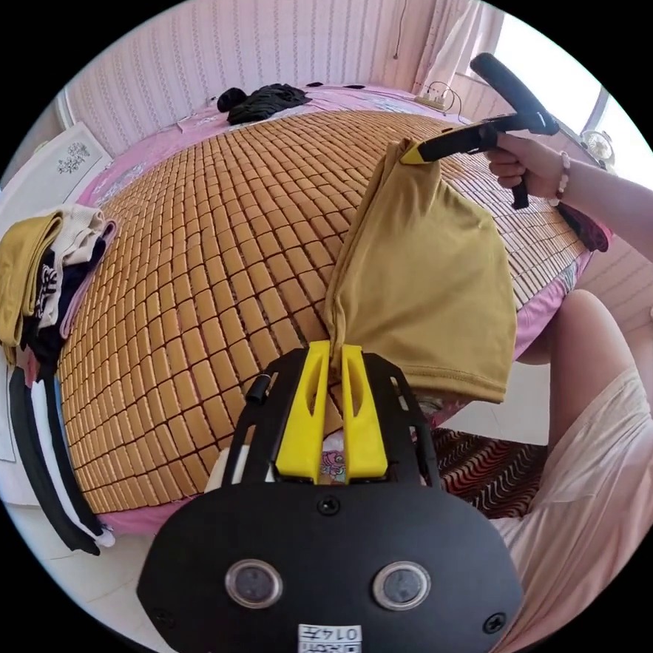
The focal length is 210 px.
What's the depth to point (389, 296)? In m, please. Round it.
0.19 meters

Find the depth of point (450, 225). In m, please. Round it.
0.23 meters

Give me the depth of point (390, 247). In m, please. Round it.
0.21 meters

Point (294, 196) vs point (333, 405): is the first one nearer the camera?
no

What's the depth of point (503, 271) in this frame? In m, please. Round it.
0.21 meters

From where this photo was taken, how far away is point (242, 360)? In m, please. Round it.
0.18 meters

